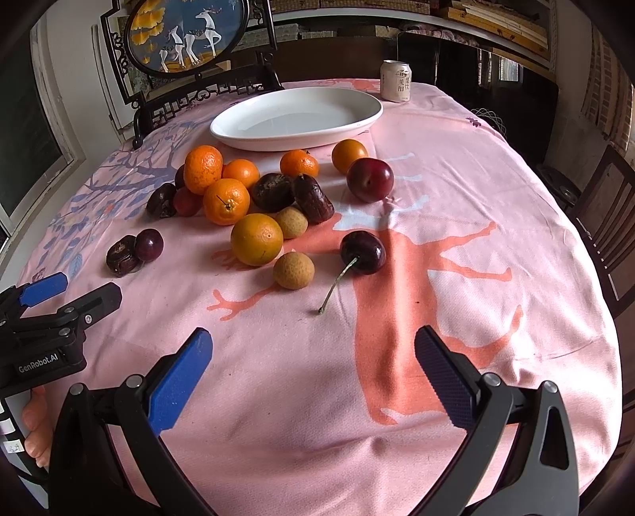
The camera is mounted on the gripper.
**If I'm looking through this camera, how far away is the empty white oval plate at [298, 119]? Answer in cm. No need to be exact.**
34 centimeters.

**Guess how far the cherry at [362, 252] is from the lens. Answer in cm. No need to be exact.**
15 centimeters.

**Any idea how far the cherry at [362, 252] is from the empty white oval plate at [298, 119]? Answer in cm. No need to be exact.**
30 centimeters.

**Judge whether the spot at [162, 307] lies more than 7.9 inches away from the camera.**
No.

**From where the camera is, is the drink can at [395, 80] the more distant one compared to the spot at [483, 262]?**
Yes.

